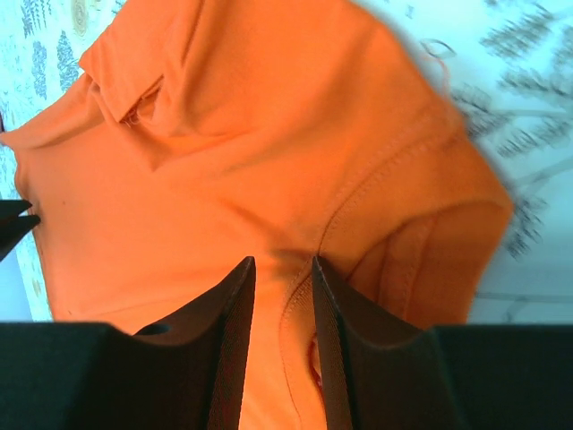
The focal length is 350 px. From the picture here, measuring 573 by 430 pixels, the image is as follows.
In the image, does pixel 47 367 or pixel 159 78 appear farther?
pixel 159 78

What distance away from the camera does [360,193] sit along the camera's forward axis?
126 millimetres

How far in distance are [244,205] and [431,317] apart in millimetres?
98

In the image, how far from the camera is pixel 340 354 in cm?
7.4

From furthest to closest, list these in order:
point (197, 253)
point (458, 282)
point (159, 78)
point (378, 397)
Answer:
point (197, 253) > point (159, 78) > point (458, 282) > point (378, 397)

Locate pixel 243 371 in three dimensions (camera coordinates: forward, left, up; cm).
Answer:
(10.8, 1.3, -4.7)

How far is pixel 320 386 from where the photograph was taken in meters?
0.164

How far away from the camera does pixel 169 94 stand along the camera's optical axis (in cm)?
17.0

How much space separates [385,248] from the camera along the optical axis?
0.125 meters

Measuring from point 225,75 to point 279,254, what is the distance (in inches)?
3.27

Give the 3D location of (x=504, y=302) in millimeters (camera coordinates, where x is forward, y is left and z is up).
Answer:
(105, -66, -25)

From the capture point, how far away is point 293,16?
0.129 metres

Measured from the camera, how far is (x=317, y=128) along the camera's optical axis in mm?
133

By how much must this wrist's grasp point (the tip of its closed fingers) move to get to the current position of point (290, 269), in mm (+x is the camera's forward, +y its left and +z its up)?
(10, -3, -4)

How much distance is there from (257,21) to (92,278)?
341mm

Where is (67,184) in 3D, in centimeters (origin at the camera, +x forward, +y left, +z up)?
(36.9, 23.2, 3.6)

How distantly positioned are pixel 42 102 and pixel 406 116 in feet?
1.395

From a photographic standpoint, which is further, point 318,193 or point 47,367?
point 318,193

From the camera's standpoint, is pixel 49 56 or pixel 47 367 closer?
pixel 47 367

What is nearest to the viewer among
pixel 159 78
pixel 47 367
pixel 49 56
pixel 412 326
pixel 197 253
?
pixel 47 367

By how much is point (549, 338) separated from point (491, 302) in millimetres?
85

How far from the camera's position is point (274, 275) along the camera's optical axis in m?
0.167

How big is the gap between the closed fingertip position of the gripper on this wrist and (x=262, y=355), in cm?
6.7

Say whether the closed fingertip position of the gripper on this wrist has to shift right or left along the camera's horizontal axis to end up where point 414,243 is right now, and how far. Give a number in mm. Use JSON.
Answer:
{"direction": "right", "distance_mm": 43}

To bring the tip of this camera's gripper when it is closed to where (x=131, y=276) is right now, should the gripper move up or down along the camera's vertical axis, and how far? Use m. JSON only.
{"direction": "down", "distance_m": 0.030}

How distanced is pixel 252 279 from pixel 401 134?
73mm

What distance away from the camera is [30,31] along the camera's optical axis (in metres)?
0.365
